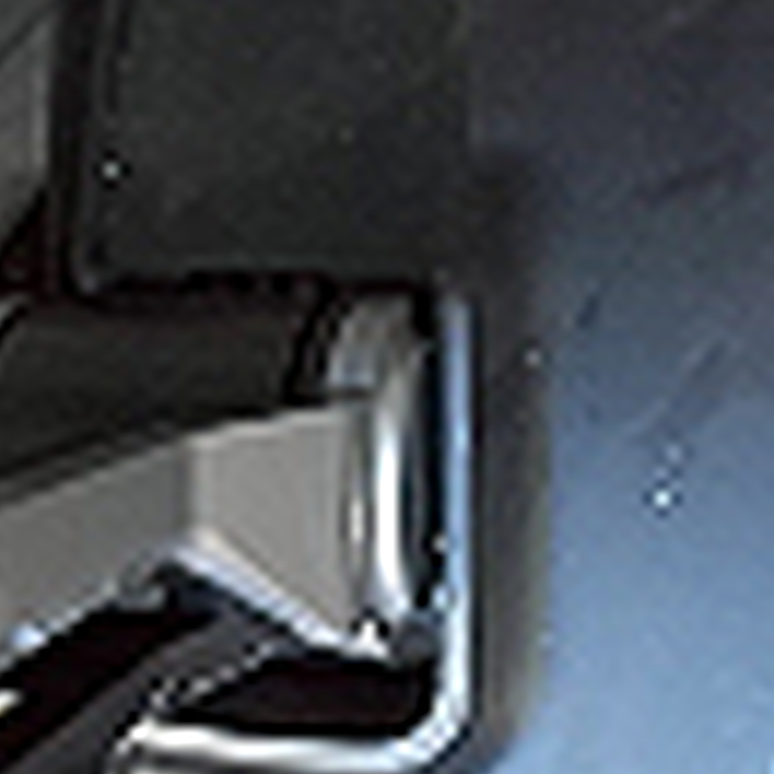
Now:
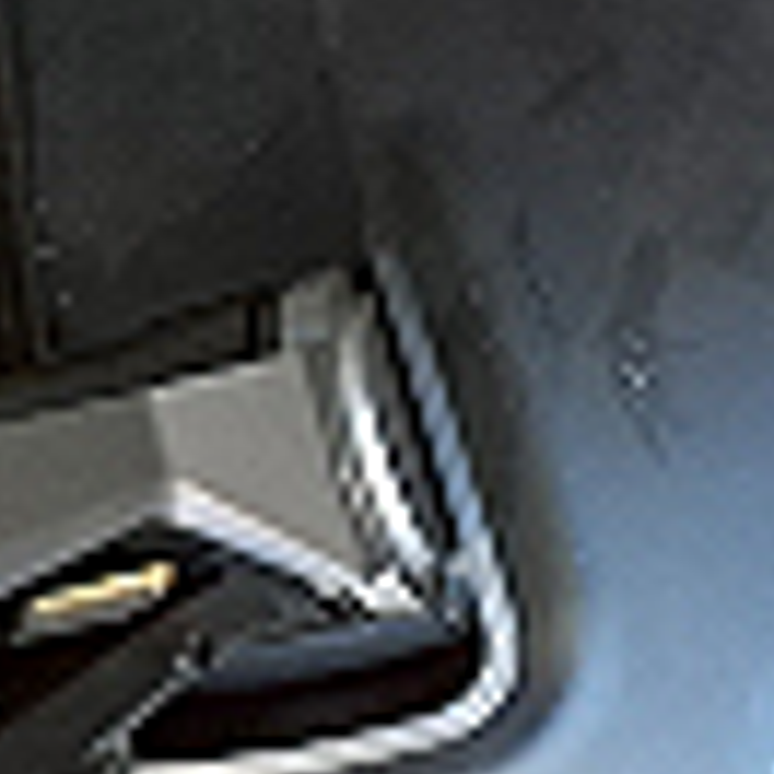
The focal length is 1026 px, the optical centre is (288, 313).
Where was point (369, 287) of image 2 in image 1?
[429, 329]
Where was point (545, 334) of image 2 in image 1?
[585, 418]
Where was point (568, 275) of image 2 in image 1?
[628, 368]
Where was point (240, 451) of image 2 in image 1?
[269, 501]
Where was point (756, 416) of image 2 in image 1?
[767, 563]
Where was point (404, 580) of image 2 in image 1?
[379, 631]
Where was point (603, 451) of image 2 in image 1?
[607, 549]
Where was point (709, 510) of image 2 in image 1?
[691, 636]
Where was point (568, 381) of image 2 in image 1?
[594, 470]
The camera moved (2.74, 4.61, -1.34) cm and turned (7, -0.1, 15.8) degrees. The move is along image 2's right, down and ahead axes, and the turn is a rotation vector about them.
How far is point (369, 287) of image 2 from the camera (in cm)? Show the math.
Same point in image 1: (429, 329)
Lens distortion: small
Without the rotation = (429, 329) rotated by (-7, 0.1, -15.8) degrees = (448, 414)
Parallax in y = 414 - 287 = 127 px
Pixels from centre = 414 - 313 = 101 px
Depth = (focal length · move down - pixels from centre · move ahead) / parallax = (1026 · 4.61 - 101 · (-1.34)) / 127 = (4729.86 - (-135.34)) / 127 = 4865.2 / 127 = 38.3 cm
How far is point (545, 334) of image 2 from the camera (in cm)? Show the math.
Same point in image 1: (585, 418)
Lens distortion: small
Without the rotation = (585, 418) rotated by (-7, 0.1, -15.8) degrees = (626, 458)
Parallax in y = 458 - 334 = 124 px
Pixels from centre = 458 - 313 = 145 px
Depth = (focal length · move down - pixels from centre · move ahead) / parallax = (1026 · 4.61 - 145 · (-1.34)) / 124 = (4729.86 - (-194.3)) / 124 = 4924.16 / 124 = 39.7 cm
